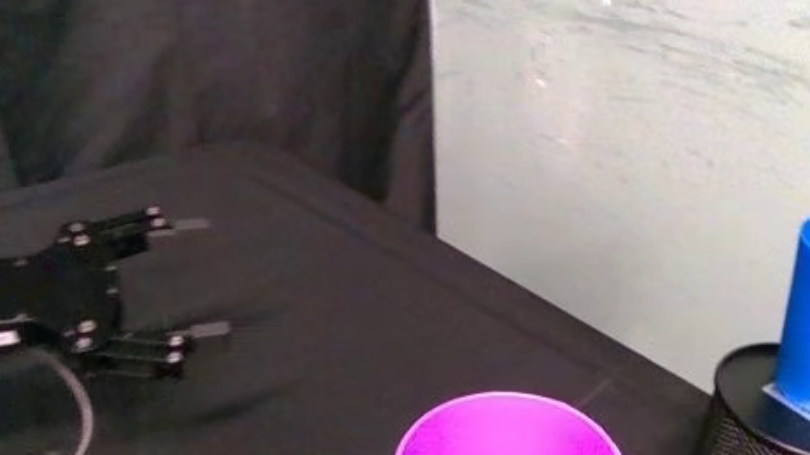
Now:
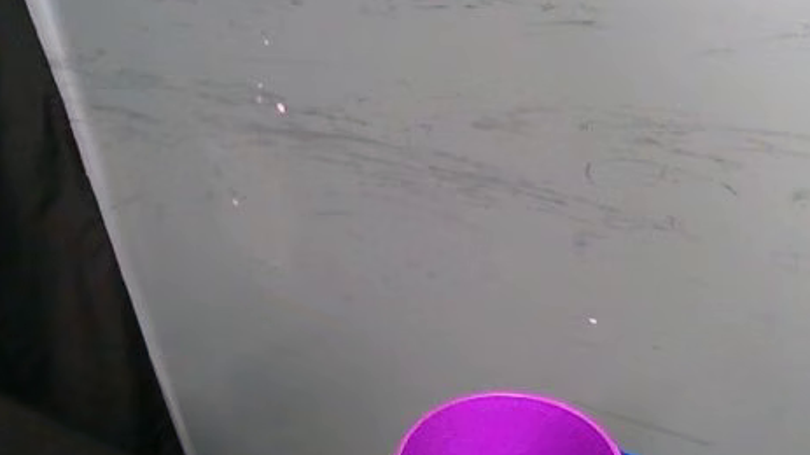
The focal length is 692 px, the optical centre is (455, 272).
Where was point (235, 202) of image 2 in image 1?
[541, 82]
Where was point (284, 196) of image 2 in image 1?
[588, 80]
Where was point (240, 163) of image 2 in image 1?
[555, 47]
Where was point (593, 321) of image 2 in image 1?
out of view
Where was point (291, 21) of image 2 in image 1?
out of view
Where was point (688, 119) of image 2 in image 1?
out of view
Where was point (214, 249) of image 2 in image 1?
[510, 124]
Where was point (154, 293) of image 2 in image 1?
[446, 159]
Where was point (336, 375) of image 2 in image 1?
[594, 250]
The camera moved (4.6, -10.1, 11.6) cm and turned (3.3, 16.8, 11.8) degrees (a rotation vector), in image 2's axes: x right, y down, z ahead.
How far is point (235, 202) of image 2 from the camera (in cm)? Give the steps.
Same point in image 1: (541, 82)
Lens distortion: small
With the camera's turn undone = (541, 82) rotated by (-3.3, -16.8, -11.8) degrees = (301, 129)
Disparity in y = 129 − 202 = -73 px
Pixels from centre = 129 − 272 = -143 px
Depth = (focal length × move down − pixels from centre × move ahead) / disparity = (692 × (-10.1) − (-143) × 11.6) / (-73) = (-6989.2 − (-1658.8)) / (-73) = -5330.4 / (-73) = 73.0 cm
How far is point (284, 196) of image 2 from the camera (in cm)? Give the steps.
Same point in image 1: (588, 80)
Lens distortion: small
With the camera's turn undone = (588, 80) rotated by (-3.3, -16.8, -11.8) degrees = (347, 121)
Disparity in y = 121 − 196 = -75 px
Pixels from centre = 121 − 272 = -151 px
Depth = (focal length × move down − pixels from centre × move ahead) / disparity = (692 × (-10.1) − (-151) × 11.6) / (-75) = (-6989.2 − (-1751.6)) / (-75) = -5237.6 / (-75) = 69.8 cm
